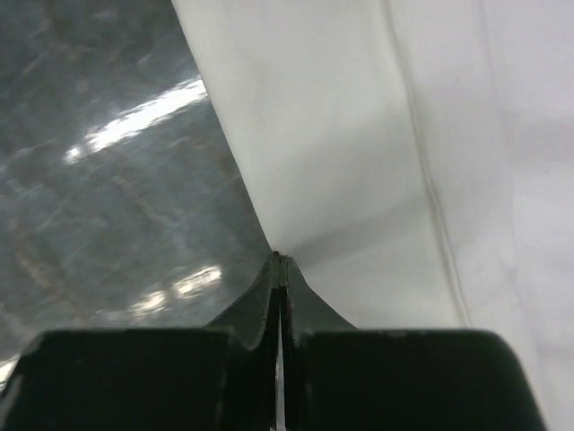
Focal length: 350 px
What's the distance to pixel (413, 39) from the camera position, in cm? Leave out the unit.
13.5

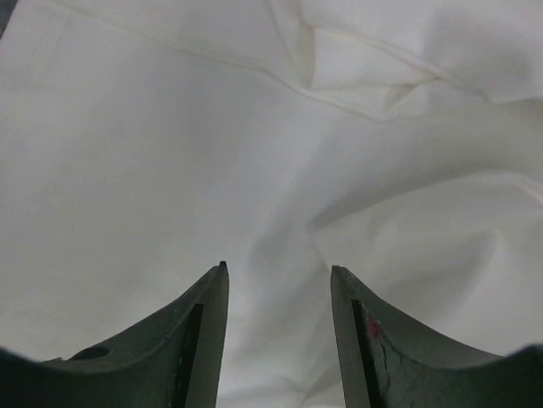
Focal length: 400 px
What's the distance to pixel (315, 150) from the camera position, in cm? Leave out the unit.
18.1

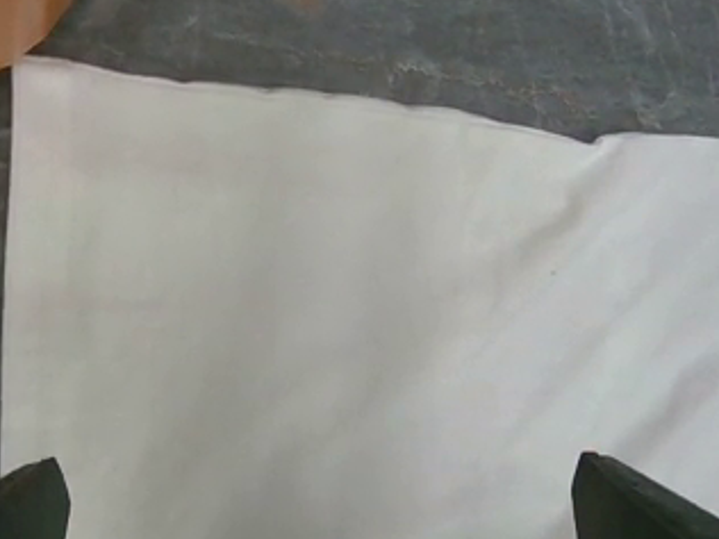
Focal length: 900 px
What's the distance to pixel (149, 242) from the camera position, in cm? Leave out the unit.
33.4

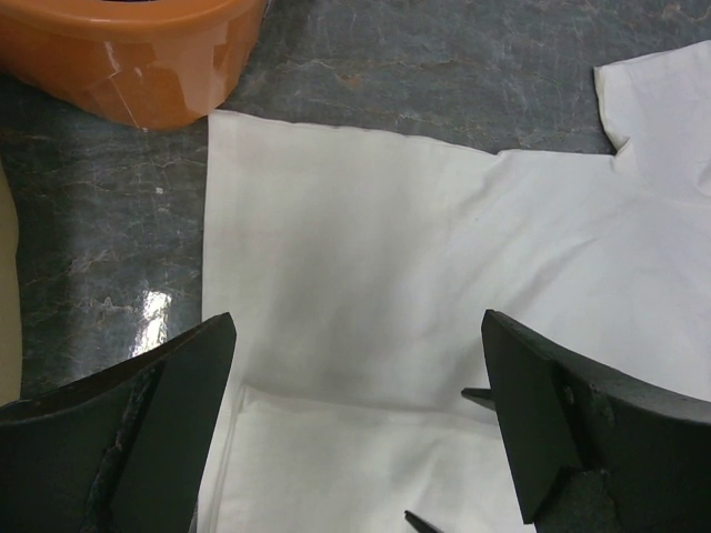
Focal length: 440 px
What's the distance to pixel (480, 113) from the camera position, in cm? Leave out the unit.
39.3

